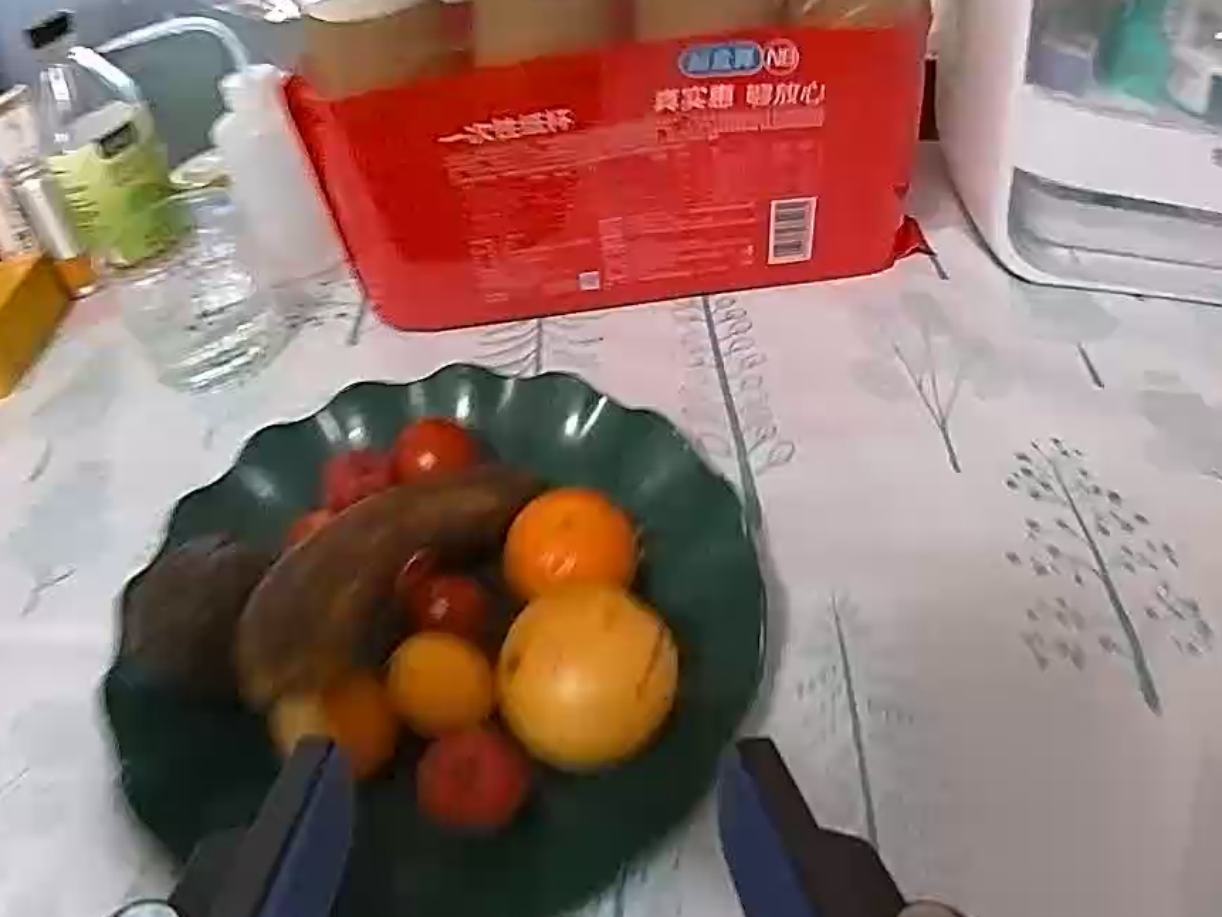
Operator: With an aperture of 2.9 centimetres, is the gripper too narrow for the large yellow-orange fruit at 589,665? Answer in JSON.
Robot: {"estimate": true}
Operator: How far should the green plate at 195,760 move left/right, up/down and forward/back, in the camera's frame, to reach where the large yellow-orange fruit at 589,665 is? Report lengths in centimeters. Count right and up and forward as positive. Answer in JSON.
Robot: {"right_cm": 13.5, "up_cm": 4.3, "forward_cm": -4.1}
